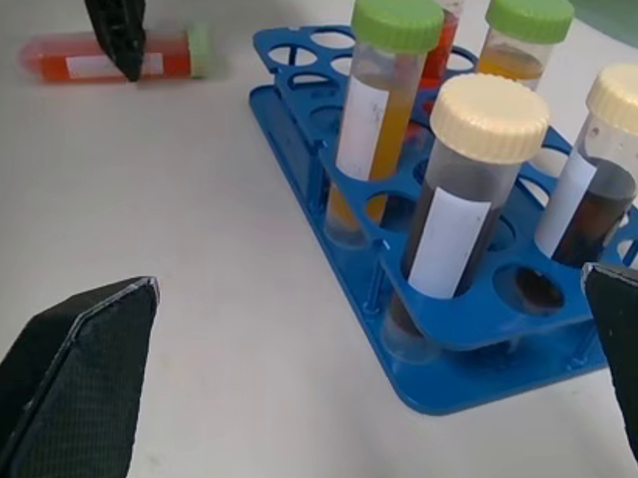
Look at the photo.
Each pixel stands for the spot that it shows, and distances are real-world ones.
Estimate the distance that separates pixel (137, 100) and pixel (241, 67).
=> about 8 centimetres
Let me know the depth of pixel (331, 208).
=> about 29 centimetres
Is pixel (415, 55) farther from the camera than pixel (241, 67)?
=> no
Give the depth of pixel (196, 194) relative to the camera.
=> about 32 centimetres
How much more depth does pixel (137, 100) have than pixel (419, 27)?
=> about 15 centimetres
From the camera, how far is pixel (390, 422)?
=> about 23 centimetres
